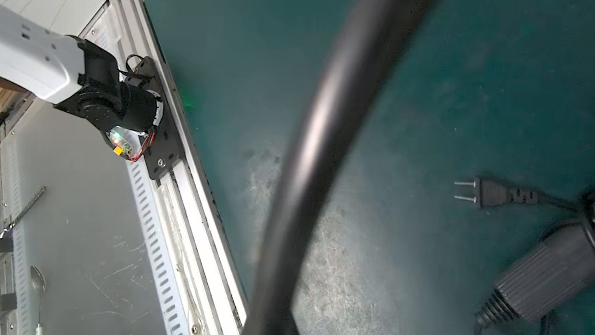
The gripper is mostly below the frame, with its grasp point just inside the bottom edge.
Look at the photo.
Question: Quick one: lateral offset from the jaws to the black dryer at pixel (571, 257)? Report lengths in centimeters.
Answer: right: 21.0 cm

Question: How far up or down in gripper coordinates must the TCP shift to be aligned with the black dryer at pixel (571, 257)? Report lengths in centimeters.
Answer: down: 7.8 cm

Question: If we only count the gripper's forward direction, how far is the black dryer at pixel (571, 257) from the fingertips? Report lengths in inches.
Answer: 4.2 in

